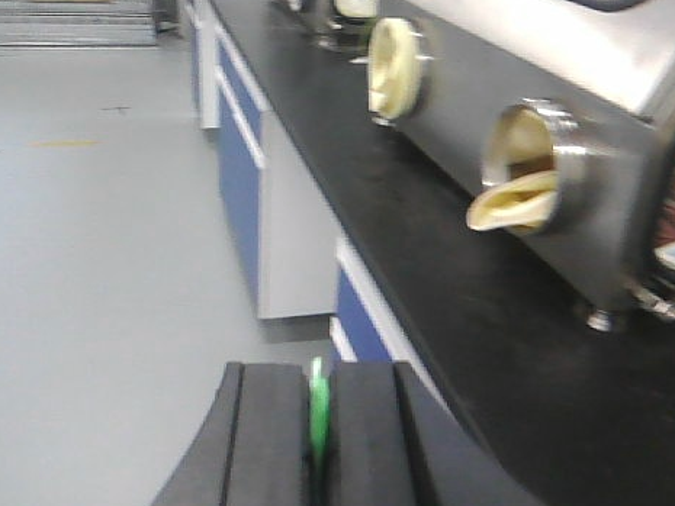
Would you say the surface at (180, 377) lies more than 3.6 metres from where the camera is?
no
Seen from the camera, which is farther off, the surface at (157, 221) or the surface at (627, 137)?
the surface at (157, 221)
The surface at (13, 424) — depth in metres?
1.56 metres
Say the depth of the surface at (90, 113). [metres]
3.26 metres
